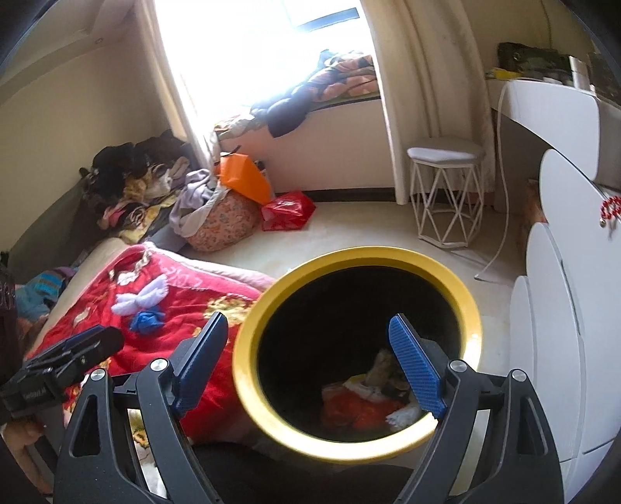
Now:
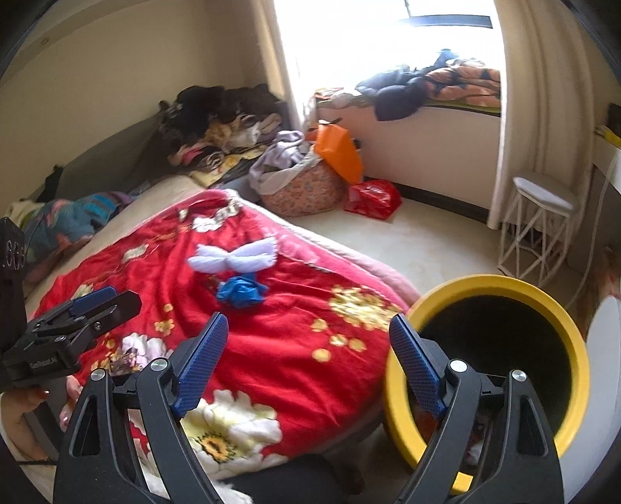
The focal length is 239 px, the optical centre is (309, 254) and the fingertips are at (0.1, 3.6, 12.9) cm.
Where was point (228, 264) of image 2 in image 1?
[137, 304]
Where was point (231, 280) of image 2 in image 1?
[137, 315]
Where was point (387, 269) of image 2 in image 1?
[254, 274]
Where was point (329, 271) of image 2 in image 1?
[204, 289]
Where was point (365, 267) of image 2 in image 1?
[236, 278]
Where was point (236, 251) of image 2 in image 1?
[141, 292]
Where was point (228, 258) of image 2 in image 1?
[136, 299]
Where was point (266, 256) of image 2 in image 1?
[158, 289]
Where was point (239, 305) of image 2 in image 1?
[144, 332]
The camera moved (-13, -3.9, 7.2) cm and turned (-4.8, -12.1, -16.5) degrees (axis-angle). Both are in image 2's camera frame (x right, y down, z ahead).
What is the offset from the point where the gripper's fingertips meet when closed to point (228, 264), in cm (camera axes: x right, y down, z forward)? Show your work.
In image 1: (137, 304)
Lens distortion: too large to triangulate
Estimated depth ≈ 35.9 cm
Right of the camera ≈ -12.6 cm
Down from the camera ≈ 1.5 cm
Offset = (right, down, depth) - fingertips = (-12.6, 1.5, 35.9) - (0.1, 3.6, 12.9) = (-12.7, -2.1, 23.0) cm
Between the fingers? no
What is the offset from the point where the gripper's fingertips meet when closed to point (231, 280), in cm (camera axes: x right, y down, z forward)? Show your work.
In image 1: (137, 315)
Lens distortion: too large to triangulate
Estimated depth ≈ 31.3 cm
Right of the camera ≈ -10.6 cm
Down from the camera ≈ 3.6 cm
Offset = (right, down, depth) - fingertips = (-10.6, 3.6, 31.3) - (0.1, 3.6, 12.9) = (-10.7, 0.0, 18.4) cm
Between the fingers? no
